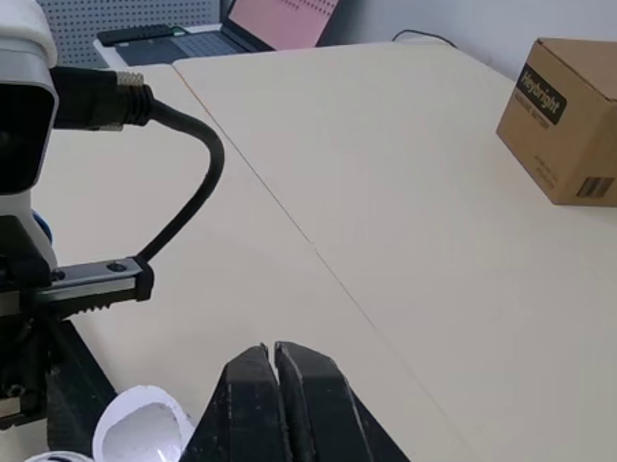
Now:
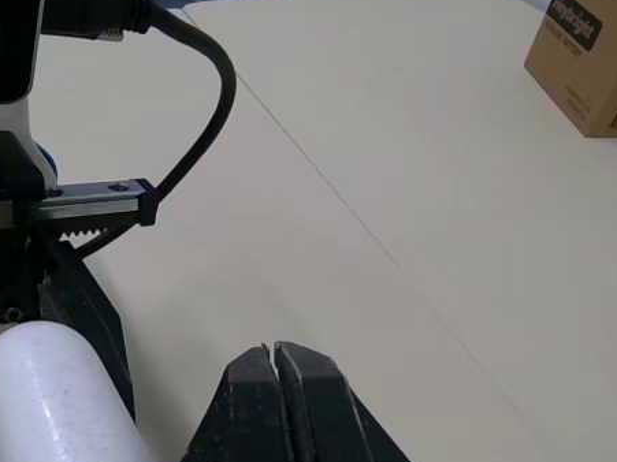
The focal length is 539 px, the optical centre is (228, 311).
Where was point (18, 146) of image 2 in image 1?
[23, 233]
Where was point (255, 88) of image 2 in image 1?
[237, 142]
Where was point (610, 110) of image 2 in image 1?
[576, 180]
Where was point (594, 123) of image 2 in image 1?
[561, 192]
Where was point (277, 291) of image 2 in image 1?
hidden
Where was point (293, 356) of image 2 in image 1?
on the gripper
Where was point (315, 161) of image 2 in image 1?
[300, 222]
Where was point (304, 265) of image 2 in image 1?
[289, 327]
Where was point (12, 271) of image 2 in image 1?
[16, 356]
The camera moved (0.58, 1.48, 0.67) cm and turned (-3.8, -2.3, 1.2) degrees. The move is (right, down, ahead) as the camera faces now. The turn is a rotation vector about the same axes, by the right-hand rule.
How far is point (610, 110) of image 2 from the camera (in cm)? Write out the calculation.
Match in image 1: (576, 180)
Lens distortion: too large to triangulate
Depth by eye ≈ 43.4 cm
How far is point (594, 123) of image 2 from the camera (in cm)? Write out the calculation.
Match in image 1: (561, 192)
Lens distortion: too large to triangulate
Depth by eye ≈ 44.4 cm
